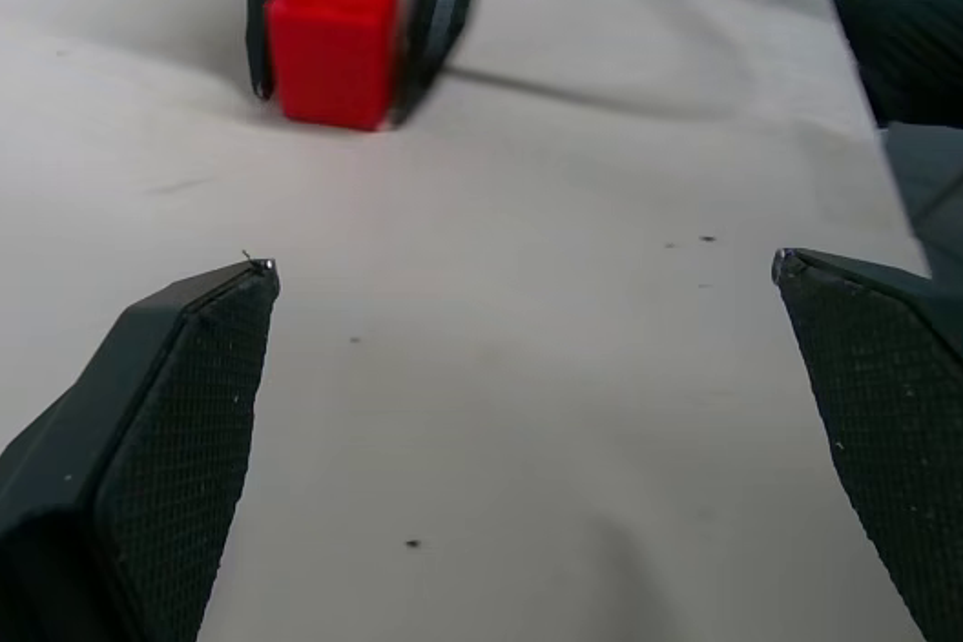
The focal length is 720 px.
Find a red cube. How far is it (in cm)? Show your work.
Pixel: (332, 11)
Edges: (268, 37), (394, 46)
Size in the image = sqrt((394 - 268)**2 + (46 - 37)**2) = 126 px
True size ~ 3.6 cm
Distance = focal length * true size / size in the image = 720 * 3.6 / 126 = 20.6 cm
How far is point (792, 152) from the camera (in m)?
0.237
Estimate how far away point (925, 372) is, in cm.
7.1
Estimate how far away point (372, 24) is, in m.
0.201
